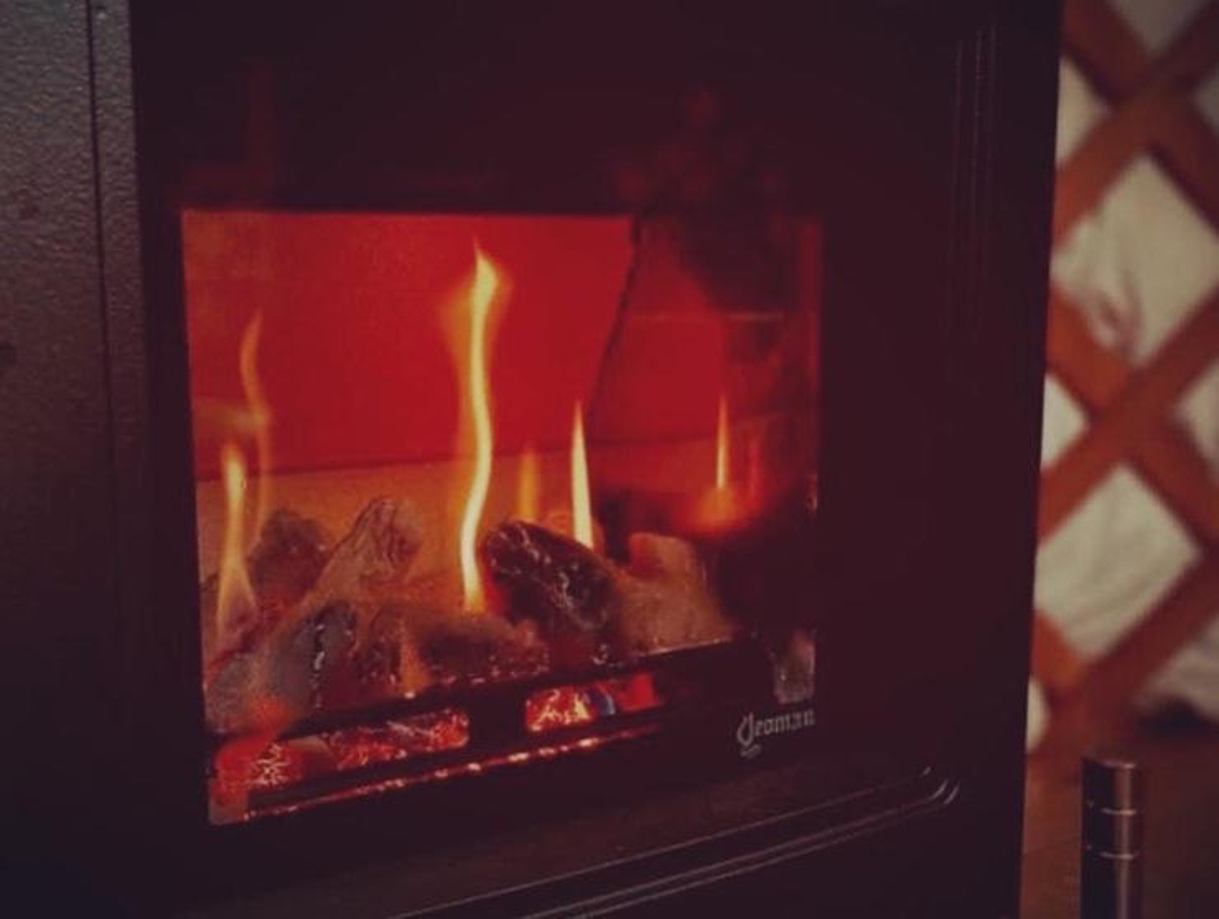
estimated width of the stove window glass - 12.6 inches
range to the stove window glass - 45.9 inches
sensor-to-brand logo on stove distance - 47.8 inches
